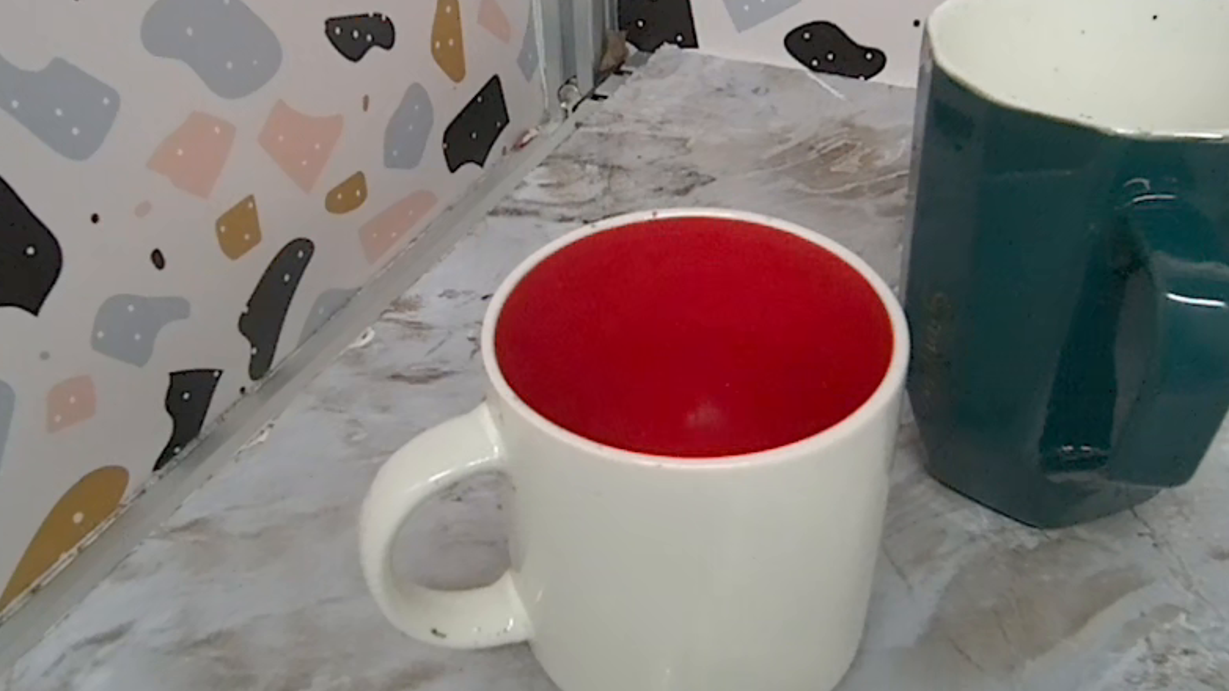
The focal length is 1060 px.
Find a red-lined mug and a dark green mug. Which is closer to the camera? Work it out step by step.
Red-lined mug: pixel (692, 349), depth ≈ 25.3 cm
Dark green mug: pixel (1078, 291), depth ≈ 21.6 cm
Depths: 21.6 < 25.3
Closer: dark green mug
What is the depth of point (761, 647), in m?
0.206
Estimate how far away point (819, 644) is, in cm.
21.4
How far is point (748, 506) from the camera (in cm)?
18.4
